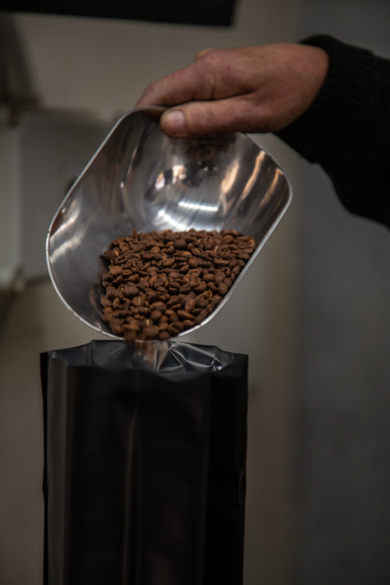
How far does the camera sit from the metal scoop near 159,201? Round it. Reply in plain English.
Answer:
I'd estimate 43 centimetres.
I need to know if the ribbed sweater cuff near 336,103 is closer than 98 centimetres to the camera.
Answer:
yes
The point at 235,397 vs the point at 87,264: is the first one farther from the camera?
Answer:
no
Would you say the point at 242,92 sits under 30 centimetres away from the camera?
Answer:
no
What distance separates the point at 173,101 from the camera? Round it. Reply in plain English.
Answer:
It's 43 centimetres away.
